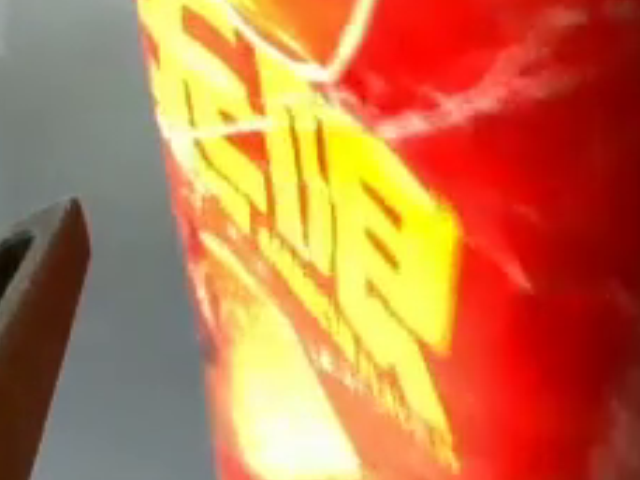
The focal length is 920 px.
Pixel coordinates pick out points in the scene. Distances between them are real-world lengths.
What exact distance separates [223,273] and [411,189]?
0.042 metres

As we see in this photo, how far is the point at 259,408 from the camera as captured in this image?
0.110 meters

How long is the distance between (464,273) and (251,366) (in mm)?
46

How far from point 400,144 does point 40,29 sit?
1.032 ft

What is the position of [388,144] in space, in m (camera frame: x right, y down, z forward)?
(0.005, -0.007, 0.065)

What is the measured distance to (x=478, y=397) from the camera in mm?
76

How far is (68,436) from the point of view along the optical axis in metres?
0.231

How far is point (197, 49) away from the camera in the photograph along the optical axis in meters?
0.083

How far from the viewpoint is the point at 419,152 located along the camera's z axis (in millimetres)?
64

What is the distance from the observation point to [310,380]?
95 mm

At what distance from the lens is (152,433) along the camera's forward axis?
230mm

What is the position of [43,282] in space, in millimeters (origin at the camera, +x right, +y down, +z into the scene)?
(-32, 5, 109)

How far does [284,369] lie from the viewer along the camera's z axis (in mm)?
100

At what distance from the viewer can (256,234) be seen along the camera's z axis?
91mm

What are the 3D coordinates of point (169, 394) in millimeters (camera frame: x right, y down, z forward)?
(-38, 40, 238)

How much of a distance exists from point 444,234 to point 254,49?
0.021 metres
